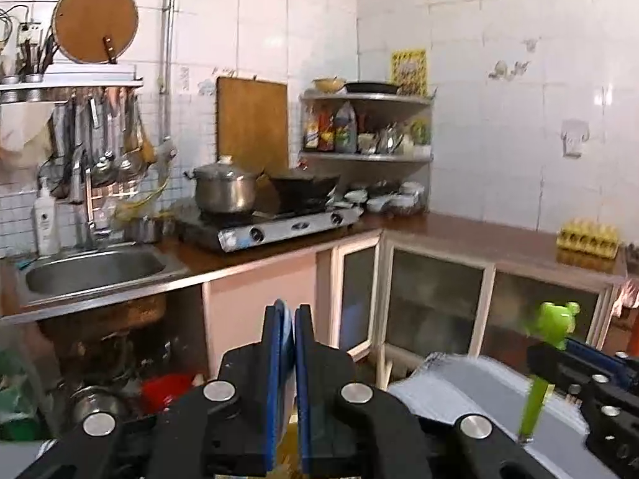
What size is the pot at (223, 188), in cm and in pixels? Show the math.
Physical span ≈ 24.1 cm
Edge pixels: (195, 201), (256, 175)
Span in the image = √((256 − 195)² + (201 − 175)²) = 66 px
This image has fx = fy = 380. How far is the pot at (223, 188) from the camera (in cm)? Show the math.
Distance = focal length × physical span ÷ span in the image = 380 × 24.1 ÷ 66 = 138.8 cm
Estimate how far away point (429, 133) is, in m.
2.022
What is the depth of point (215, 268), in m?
1.146
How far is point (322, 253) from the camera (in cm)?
151.7
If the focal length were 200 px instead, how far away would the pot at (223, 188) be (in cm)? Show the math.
Distance = focal length × physical span ÷ span in the image = 200 × 24.1 ÷ 66 = 73.0 cm
